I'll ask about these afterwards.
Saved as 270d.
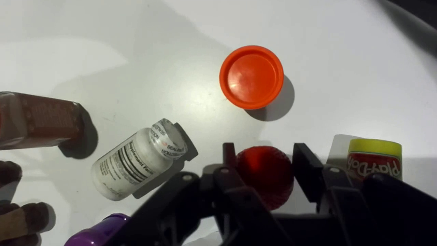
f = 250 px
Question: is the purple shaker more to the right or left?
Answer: Left.

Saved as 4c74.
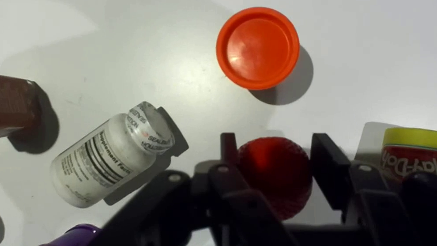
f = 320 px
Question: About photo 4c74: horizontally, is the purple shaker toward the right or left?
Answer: Left.

